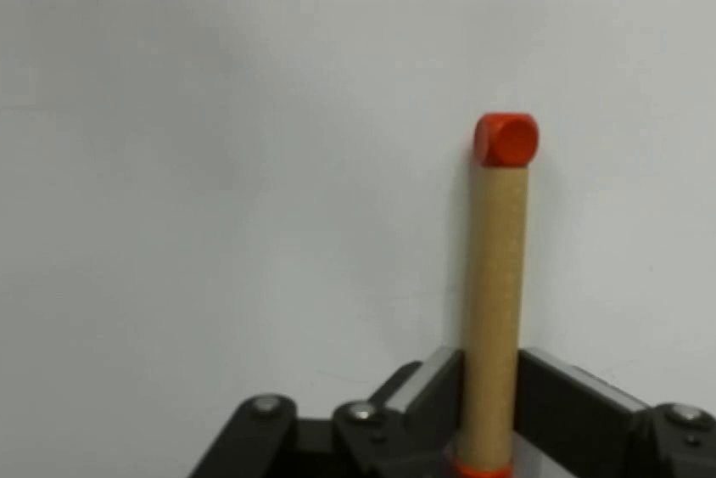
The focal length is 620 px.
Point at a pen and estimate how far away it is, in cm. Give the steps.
Position in the image: (497, 289)
Edge pixels: (463, 309), (520, 313)
Size in pixels = √((520 - 463)² + (313 - 309)²) = 57 px
Real size ≈ 1.3 cm
Distance = focal length × real size / size in pixels = 620 × 1.3 / 57 = 14.1 cm
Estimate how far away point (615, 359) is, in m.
0.163
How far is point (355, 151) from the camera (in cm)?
14.6
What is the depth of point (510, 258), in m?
0.144
